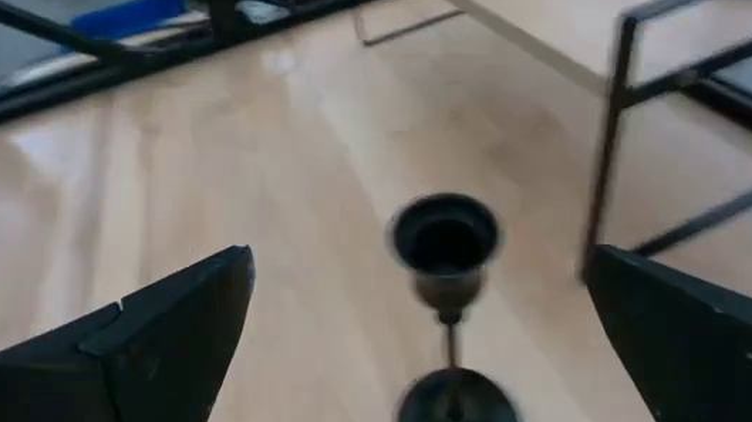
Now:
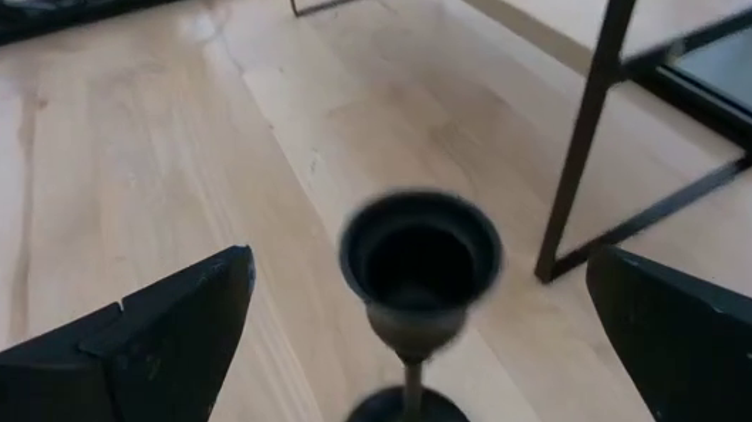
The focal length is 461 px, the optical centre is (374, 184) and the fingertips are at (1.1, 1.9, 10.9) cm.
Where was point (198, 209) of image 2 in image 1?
[283, 219]
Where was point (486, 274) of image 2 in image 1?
[490, 252]
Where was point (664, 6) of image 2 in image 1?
[679, 36]
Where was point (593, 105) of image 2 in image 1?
[611, 125]
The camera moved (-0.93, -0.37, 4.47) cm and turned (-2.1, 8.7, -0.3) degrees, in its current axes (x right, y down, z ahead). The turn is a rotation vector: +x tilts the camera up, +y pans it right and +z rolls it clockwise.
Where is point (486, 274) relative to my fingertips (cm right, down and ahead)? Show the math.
In image 1: (490, 252)
Lens distortion: small
Without the rotation = (490, 252) rotated by (2.1, -8.7, 0.3) degrees = (417, 234)
Shift in x = 417 - 486 = -69 px
Pixels from centre = 417 - 374 = 43 px
Depth = (focal length * move right - pixels from centre * move ahead) / shift = (461 * (-0.93) - 43 * 4.47) / (-69) = (-428.73 - 192.21) / (-69) = -620.94 / (-69) = 9.0 cm
Right of the camera = (x - centre x) * depth / focal length = (486 - 374) * 9.0 / 461 = 2.2 cm
Down from the camera = (y - centre y) * depth / focal length = (274 - 184) * 9.0 / 461 = 1.8 cm
Offset = (right, down, depth) - fingertips = (2.2, 1.8, 9.0) - (1.1, 1.9, 10.9) = (1.1, -0.1, -1.9) cm
Between the fingers? yes
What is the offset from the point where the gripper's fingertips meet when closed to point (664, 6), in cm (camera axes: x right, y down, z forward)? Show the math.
In image 1: (679, 36)
Lens distortion: small
Without the rotation = (679, 36) rotated by (2.1, -8.7, 0.3) degrees = (590, 31)
Shift in x = 590 - 664 = -74 px
Pixels from centre = 590 - 374 = 216 px
Depth = (focal length * move right - pixels from centre * move ahead) / shift = (461 * (-0.93) - 216 * 4.47) / (-74) = (-428.73 - 965.52) / (-74) = -1394.25 / (-74) = 18.8 cm
Right of the camera = (x - centre x) * depth / focal length = (664 - 374) * 18.8 / 461 = 11.8 cm
Down from the camera = (y - centre y) * depth / focal length = (6 - 184) * 18.8 / 461 = -7.3 cm
Offset = (right, down, depth) - fingertips = (11.8, -7.3, 18.8) - (1.1, 1.9, 10.9) = (10.7, -9.2, 7.9) cm
Between the fingers? no
